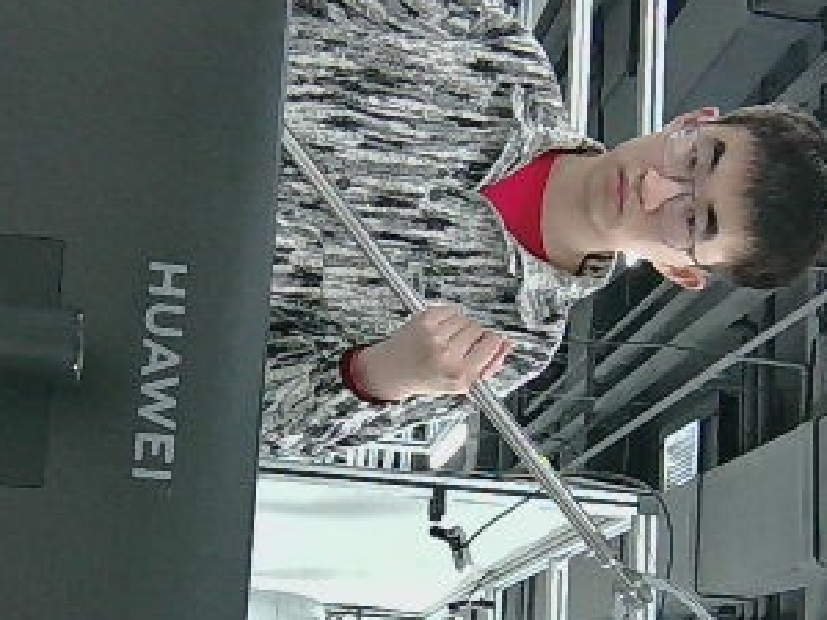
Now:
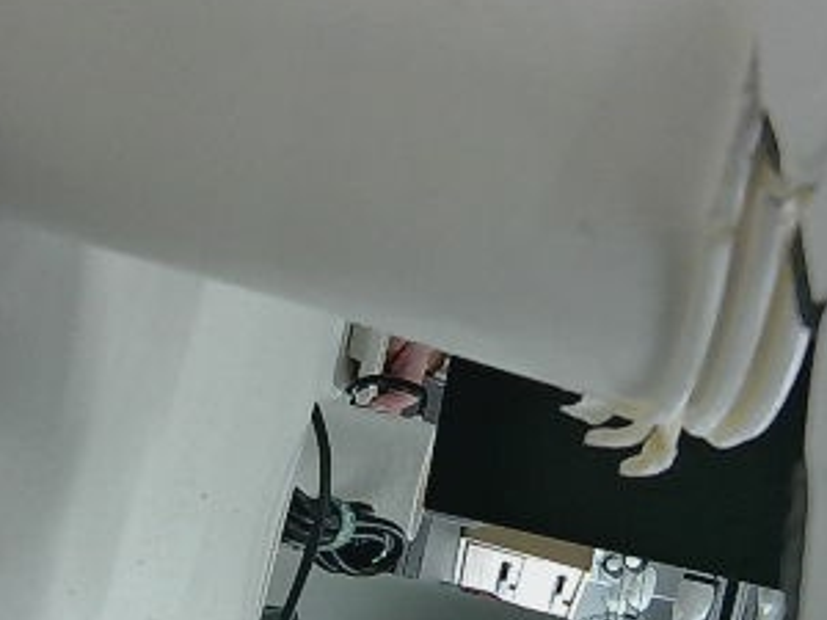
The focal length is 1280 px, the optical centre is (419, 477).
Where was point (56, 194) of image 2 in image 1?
out of view
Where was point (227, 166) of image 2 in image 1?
out of view
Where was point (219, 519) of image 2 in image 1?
out of view
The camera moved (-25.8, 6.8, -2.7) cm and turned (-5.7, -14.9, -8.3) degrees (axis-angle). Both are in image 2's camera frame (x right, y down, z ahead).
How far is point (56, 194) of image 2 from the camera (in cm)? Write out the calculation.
Match in image 1: out of view, so can't triangulate
Estimated depth ≈ 18.4 cm
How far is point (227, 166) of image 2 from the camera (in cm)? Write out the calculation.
Match in image 1: out of view, so can't triangulate
Estimated depth ≈ 17.2 cm
